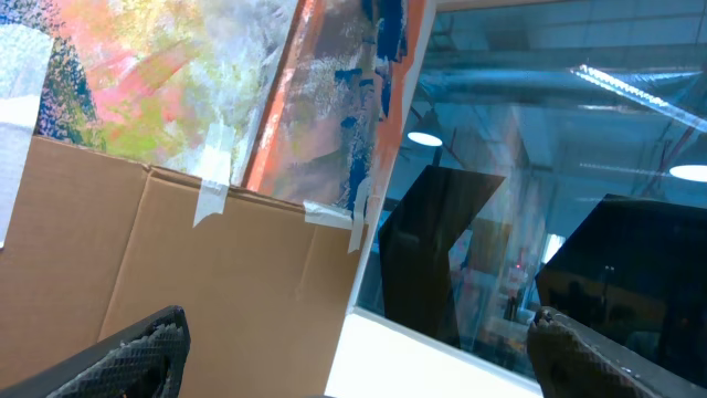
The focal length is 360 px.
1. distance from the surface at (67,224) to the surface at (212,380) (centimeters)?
roughly 36.8 centimeters
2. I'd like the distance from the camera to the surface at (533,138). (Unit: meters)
roughly 0.822 meters
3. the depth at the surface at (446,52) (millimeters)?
roughly 948 millimeters
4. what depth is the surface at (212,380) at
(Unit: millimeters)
roughly 625 millimeters
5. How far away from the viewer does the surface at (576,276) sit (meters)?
roughly 0.742 meters
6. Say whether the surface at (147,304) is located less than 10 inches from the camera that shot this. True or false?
false
